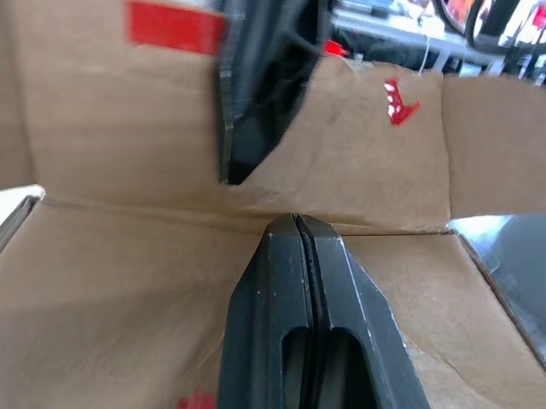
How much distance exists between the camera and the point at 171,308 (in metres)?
0.088

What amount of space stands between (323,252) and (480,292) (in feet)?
0.220

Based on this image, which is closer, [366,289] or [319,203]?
[366,289]

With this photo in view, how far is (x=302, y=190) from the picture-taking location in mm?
105

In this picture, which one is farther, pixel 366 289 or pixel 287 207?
pixel 287 207

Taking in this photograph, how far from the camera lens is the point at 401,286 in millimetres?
107

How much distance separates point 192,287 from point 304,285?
41mm

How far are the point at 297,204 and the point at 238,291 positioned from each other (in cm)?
4.2

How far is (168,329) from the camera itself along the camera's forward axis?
8.5 centimetres

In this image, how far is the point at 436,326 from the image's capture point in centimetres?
9.6

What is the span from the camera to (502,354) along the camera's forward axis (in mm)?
89

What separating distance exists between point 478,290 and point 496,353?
2.1 centimetres

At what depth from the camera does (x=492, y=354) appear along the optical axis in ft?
0.291

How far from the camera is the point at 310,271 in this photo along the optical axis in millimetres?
67

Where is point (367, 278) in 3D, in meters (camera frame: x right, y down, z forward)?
(0.019, 0.015, 0.068)

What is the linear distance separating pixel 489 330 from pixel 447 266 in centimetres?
2.4

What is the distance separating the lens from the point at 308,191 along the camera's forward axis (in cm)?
10.6

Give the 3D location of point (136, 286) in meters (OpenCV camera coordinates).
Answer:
(-0.037, 0.022, 0.091)

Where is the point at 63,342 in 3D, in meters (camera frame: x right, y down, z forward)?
(-0.051, 0.033, 0.080)
